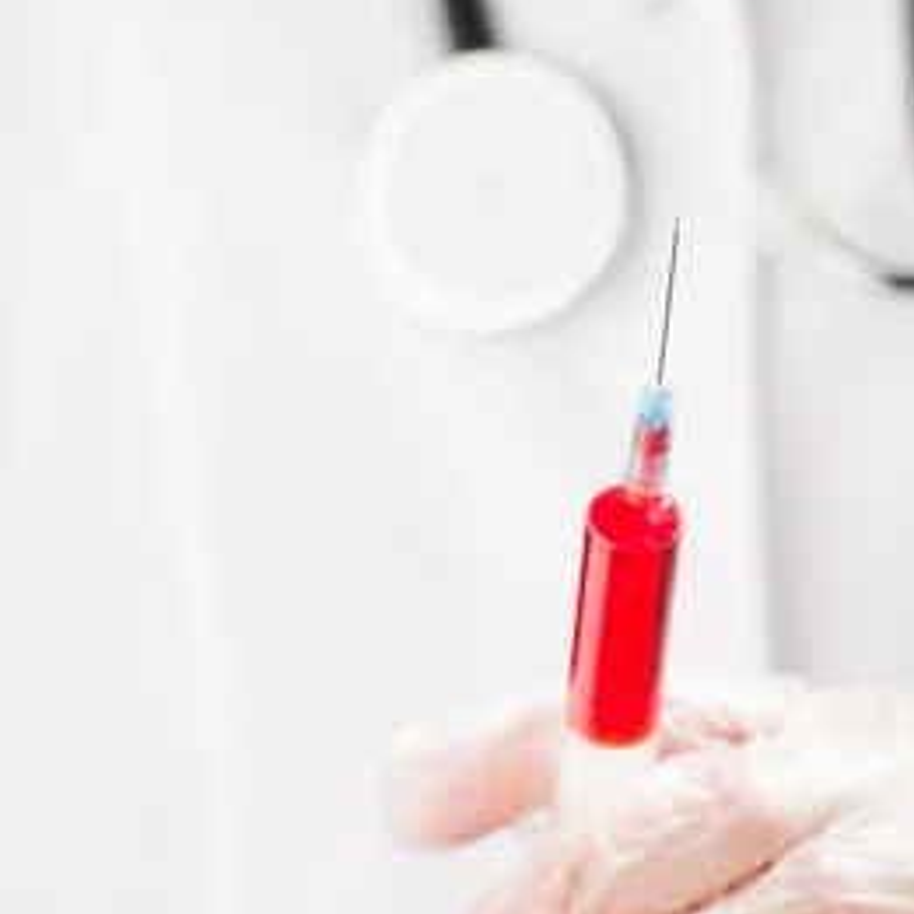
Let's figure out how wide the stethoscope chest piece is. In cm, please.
5.0 centimeters
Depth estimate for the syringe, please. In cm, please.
48.4 centimeters
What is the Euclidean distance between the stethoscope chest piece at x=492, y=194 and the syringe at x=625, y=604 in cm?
14.7 centimeters
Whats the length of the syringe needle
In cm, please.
3.1 centimeters
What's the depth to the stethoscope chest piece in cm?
61.1 centimeters
